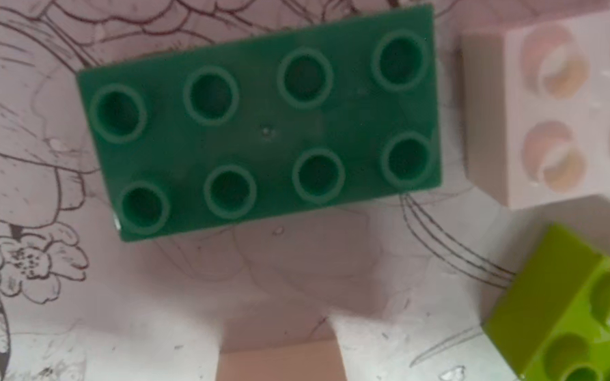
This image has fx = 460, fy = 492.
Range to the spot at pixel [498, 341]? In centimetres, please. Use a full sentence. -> The picture puts the spot at pixel [498, 341] at a depth of 11.5 cm.
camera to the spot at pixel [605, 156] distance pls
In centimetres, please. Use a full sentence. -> Relative to the camera, the spot at pixel [605, 156] sits at a depth of 9.0 cm.
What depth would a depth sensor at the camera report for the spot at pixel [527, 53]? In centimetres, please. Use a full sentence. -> Along the camera's viewing axis, the spot at pixel [527, 53] is 8.2 cm out.
